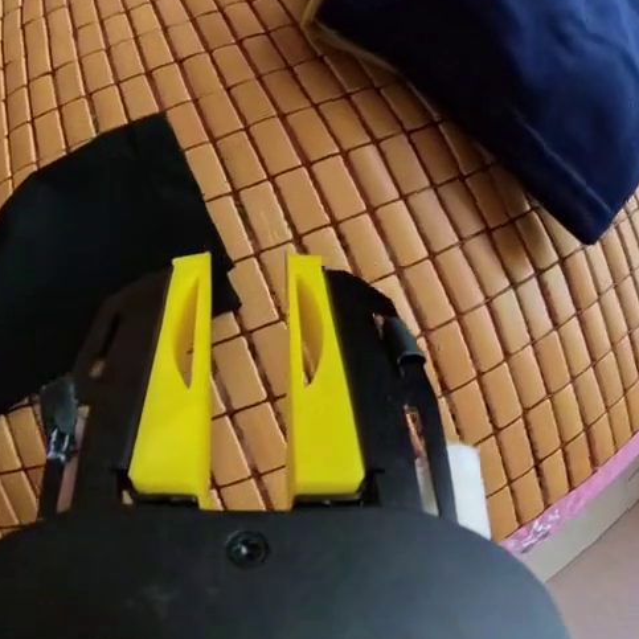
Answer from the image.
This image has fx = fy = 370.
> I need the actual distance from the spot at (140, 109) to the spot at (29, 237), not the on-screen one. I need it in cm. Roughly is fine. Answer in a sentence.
The segment joining the spot at (140, 109) and the spot at (29, 237) has a length of 11 centimeters.
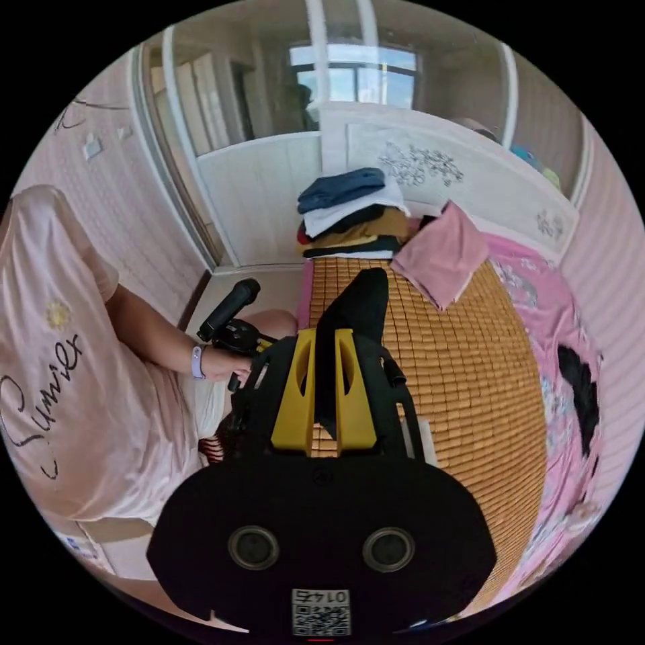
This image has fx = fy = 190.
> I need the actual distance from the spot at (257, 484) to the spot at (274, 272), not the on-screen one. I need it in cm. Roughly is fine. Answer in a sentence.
The segment joining the spot at (257, 484) and the spot at (274, 272) has a length of 146 centimeters.
